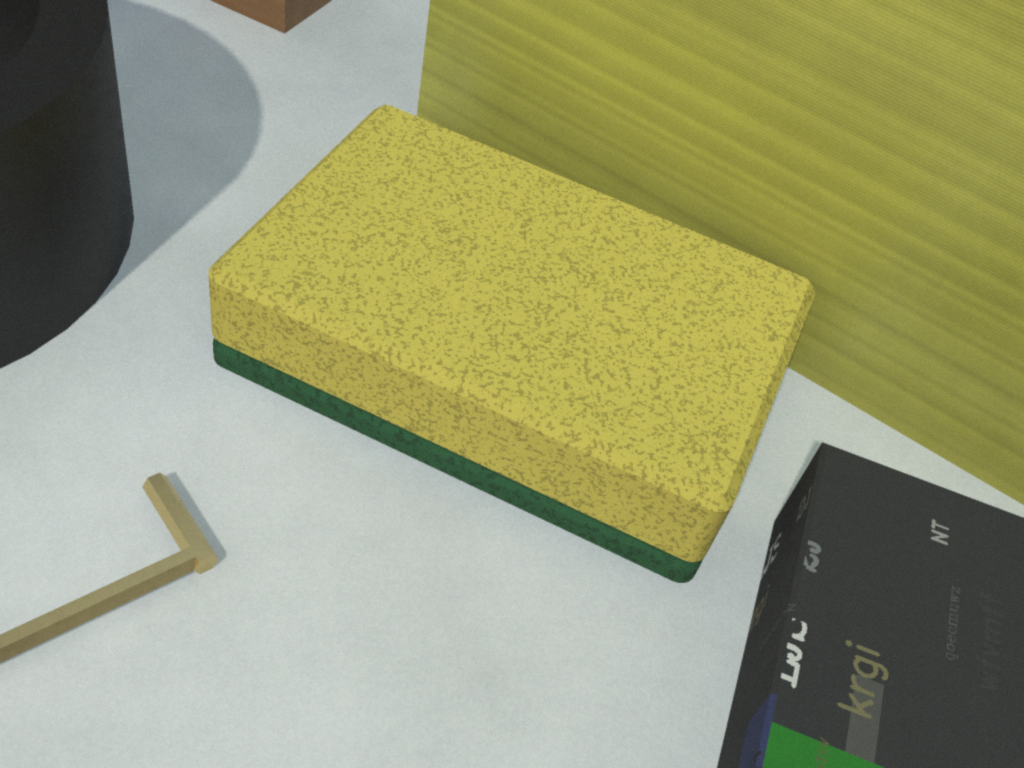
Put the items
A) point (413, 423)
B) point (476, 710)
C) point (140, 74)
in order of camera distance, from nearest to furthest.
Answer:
1. point (476, 710)
2. point (413, 423)
3. point (140, 74)

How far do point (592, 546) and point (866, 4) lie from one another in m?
0.10

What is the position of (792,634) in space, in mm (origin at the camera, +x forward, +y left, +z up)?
(159, -41, -37)

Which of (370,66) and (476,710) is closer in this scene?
(476,710)

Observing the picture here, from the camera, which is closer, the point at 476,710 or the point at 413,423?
the point at 476,710

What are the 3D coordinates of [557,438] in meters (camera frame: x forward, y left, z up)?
(0.180, -0.008, -0.009)

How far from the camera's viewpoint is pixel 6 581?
0.17 meters

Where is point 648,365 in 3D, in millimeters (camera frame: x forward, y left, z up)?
(192, -24, 3)

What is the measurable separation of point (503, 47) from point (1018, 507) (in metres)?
0.14

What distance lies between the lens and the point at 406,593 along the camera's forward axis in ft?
0.60

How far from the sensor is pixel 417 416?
0.19 m

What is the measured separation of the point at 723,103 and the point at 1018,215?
0.06 m

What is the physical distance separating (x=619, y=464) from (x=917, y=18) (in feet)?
0.29

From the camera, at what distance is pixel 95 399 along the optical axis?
0.20 metres

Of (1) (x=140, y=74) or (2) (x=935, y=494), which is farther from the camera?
(1) (x=140, y=74)

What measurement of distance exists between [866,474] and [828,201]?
5.5 cm

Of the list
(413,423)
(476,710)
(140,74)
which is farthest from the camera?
(140,74)

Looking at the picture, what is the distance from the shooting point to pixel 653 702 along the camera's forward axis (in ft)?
0.58

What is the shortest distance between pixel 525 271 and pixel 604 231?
21mm

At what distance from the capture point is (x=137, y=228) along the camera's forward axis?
22.9cm

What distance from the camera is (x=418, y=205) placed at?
21.0 cm

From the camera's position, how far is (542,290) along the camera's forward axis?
0.656ft

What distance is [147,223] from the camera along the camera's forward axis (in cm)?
23.1
